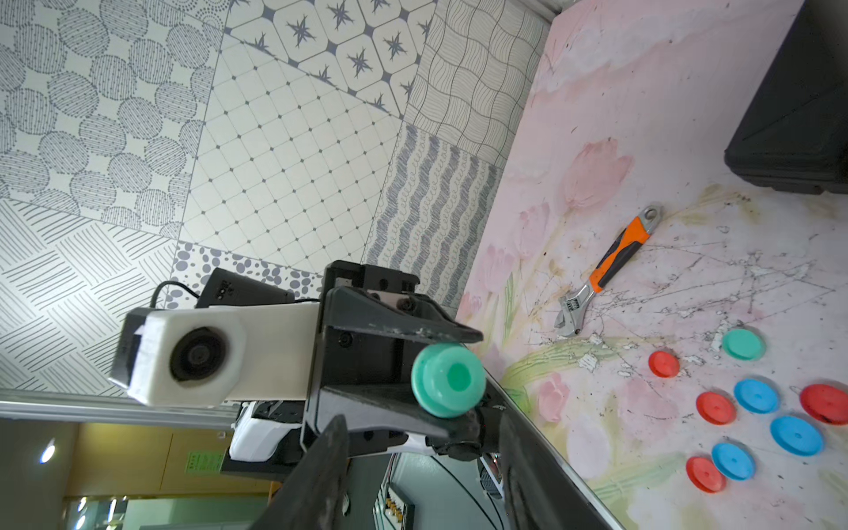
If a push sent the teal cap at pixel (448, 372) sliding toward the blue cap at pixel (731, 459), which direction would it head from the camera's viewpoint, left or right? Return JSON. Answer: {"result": "right"}
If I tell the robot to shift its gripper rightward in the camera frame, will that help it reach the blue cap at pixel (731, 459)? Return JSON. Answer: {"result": "yes"}
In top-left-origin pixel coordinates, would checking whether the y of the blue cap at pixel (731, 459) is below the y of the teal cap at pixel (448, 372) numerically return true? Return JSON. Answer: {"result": "no"}
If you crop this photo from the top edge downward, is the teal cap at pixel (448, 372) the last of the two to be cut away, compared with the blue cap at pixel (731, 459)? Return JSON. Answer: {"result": "no"}
